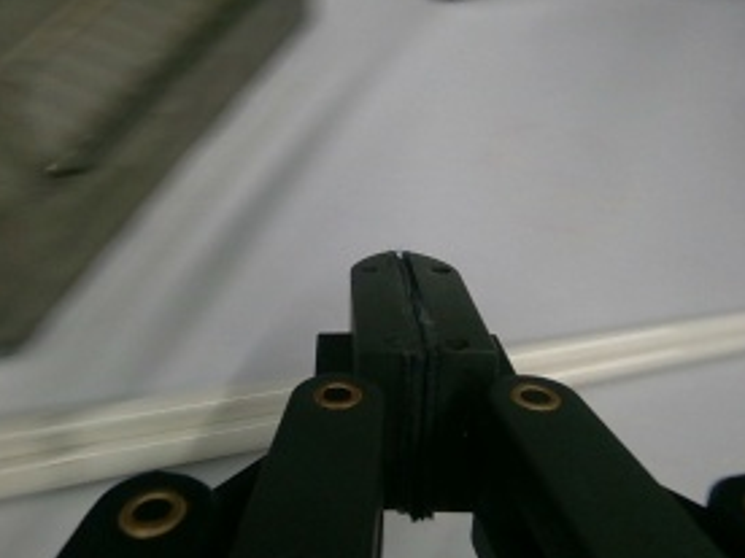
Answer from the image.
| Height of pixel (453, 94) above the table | 0.0 centimeters. |
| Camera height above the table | 13.9 centimeters. |
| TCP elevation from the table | 3.6 centimeters. |
